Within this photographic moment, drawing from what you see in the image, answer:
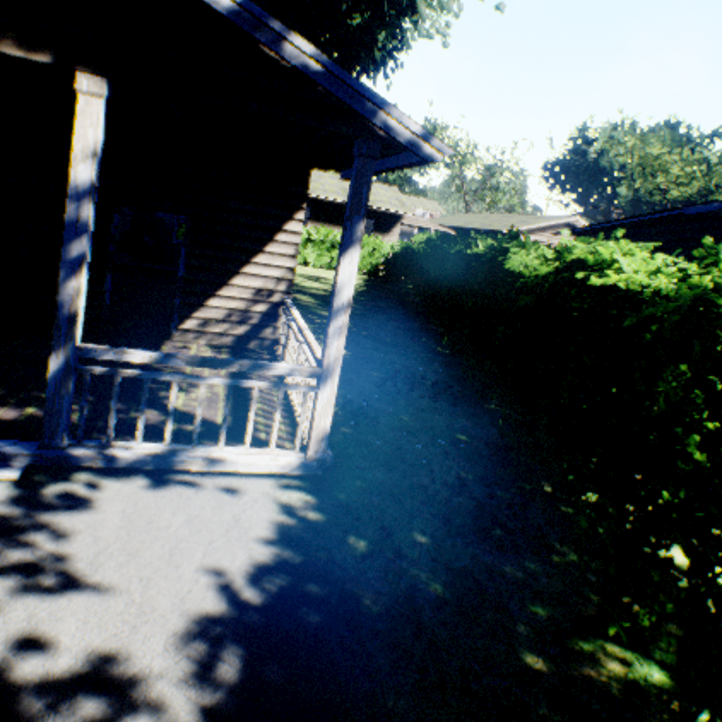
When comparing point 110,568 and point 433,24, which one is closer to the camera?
point 110,568

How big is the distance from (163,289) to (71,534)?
11.6 meters

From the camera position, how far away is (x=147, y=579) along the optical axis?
425 centimetres

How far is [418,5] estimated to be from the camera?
2039 centimetres

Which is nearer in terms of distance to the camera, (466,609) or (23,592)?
(23,592)

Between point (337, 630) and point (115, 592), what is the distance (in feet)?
5.05

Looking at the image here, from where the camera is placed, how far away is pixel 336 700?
11.4 ft

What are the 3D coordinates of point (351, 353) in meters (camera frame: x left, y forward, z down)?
(0.17, 12.16, -0.22)

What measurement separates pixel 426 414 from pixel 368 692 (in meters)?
5.50

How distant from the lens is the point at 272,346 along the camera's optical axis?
1077cm

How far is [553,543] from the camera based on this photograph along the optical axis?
5577mm

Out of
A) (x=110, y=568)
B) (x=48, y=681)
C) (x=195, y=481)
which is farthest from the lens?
(x=195, y=481)

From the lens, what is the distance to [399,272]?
1281 inches

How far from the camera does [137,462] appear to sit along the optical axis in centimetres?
559

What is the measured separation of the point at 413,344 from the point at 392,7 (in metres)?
11.5

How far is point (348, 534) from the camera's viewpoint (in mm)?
5187

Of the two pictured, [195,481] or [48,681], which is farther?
[195,481]

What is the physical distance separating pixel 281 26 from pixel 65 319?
3.23m

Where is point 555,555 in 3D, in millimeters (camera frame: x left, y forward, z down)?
(-1880, 5369, 1835)

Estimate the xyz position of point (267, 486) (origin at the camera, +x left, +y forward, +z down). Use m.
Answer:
(0.92, 5.82, 1.24)

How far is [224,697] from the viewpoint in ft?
11.2

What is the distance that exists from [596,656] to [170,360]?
4404mm

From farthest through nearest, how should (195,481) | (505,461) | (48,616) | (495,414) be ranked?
(495,414)
(505,461)
(195,481)
(48,616)
